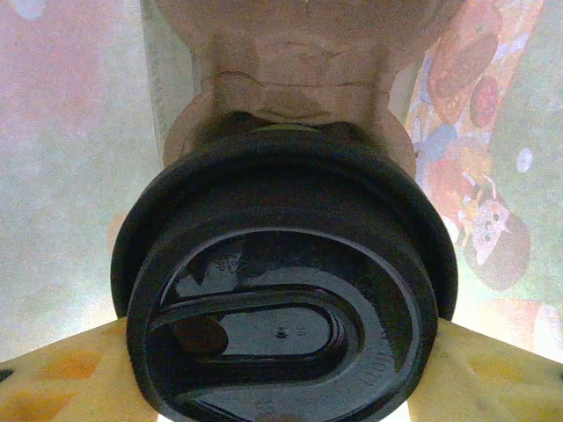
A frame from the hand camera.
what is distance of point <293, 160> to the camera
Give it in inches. 3.2 inches
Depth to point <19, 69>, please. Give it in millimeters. 159 millimeters
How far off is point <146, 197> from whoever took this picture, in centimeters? 8.3 centimeters
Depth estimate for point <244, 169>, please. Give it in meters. 0.082 meters
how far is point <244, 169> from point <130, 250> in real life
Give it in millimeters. 35 millimeters
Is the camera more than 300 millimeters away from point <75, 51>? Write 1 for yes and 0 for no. 0
